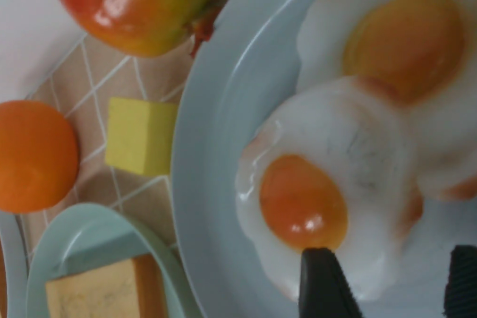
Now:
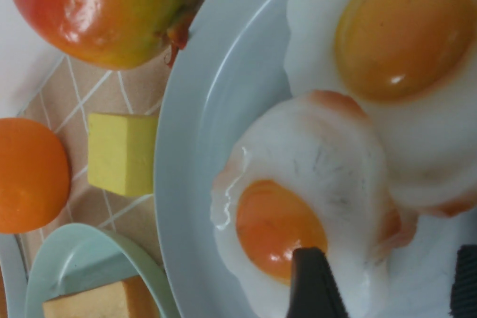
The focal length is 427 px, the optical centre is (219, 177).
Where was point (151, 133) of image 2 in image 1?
[170, 118]
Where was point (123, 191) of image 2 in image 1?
[141, 170]
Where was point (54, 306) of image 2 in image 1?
[57, 285]
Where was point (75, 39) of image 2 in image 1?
[108, 25]
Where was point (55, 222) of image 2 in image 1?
[61, 204]
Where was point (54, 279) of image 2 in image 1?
[56, 260]
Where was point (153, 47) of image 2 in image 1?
[178, 37]
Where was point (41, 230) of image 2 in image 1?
[45, 212]
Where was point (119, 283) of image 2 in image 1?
[128, 260]
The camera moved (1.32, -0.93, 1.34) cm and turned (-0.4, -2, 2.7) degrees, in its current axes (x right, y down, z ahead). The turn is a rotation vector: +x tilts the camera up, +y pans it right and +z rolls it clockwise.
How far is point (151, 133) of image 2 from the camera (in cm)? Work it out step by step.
Match in image 1: (170, 118)
Lens distortion: small
Without the rotation = (170, 118) rotated by (0.4, 2, -2.7) degrees = (182, 117)
Parallax in x = 182 − 151 = 31 px
Pixels from centre = 182 − 219 = -37 px
Depth = (focal length × move right − pixels from centre × move ahead) / parallax = (427 × 1.32 − (-37) × 1.34) / 31 = (563.64 − (-49.58)) / 31 = 613.22 / 31 = 19.8 cm
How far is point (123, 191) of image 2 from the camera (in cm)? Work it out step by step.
Match in image 1: (141, 170)
Lens distortion: small
Without the rotation = (141, 170) rotated by (0.4, 2, -2.7) degrees = (156, 170)
Parallax in x = 156 − 123 = 33 px
Pixels from centre = 156 − 219 = -63 px
Depth = (focal length × move right − pixels from centre × move ahead) / parallax = (427 × 1.32 − (-63) × 1.34) / 33 = (563.64 − (-84.42)) / 33 = 648.06 / 33 = 19.6 cm
